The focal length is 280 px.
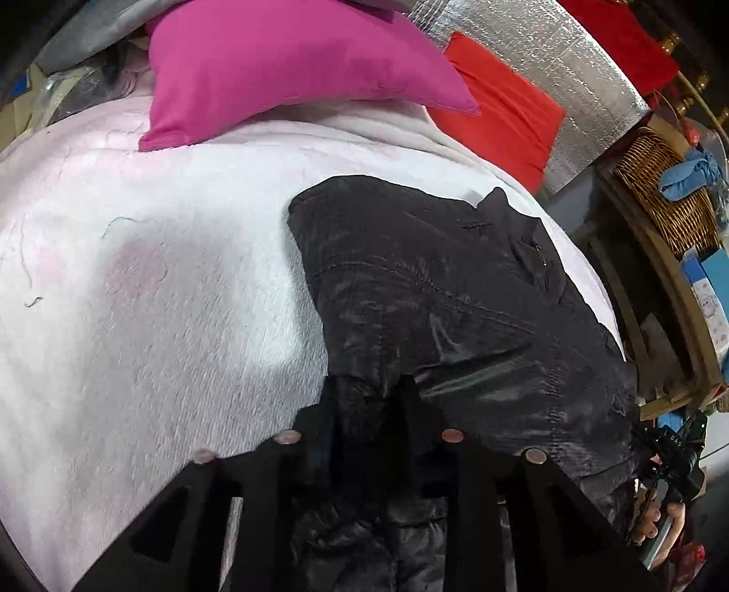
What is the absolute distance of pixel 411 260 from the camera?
15.3cm

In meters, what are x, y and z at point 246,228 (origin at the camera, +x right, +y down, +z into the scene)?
(-0.072, -0.051, 0.155)

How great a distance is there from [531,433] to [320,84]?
0.330 metres

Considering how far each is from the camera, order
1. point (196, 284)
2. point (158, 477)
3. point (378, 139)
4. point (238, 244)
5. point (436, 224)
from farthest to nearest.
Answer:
point (378, 139)
point (436, 224)
point (238, 244)
point (196, 284)
point (158, 477)

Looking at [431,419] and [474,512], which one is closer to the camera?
[474,512]

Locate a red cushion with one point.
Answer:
(497, 109)

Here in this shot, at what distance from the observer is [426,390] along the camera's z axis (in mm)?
136

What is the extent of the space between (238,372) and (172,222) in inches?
3.98

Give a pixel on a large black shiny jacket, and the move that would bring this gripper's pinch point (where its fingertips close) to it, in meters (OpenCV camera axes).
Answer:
(433,292), offset (0.039, -0.046, 0.022)

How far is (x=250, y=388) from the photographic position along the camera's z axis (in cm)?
11.7

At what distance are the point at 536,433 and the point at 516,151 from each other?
66.2 cm

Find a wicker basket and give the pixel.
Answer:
[676, 218]

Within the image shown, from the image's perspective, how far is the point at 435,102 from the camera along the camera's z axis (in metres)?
0.264

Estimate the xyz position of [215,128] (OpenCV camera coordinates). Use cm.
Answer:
(-12.7, -15.8, 17.5)

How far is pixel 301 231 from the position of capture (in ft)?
0.514

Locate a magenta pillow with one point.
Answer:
(282,68)

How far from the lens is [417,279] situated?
14.9cm

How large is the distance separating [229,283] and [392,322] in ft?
0.284

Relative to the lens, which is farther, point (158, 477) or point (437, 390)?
point (437, 390)

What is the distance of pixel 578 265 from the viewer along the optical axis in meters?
0.481

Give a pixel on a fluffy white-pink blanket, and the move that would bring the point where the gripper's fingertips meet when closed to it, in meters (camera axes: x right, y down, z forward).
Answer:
[136, 296], offset (-0.116, -0.043, -0.023)

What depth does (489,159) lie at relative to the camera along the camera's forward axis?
1.695 feet
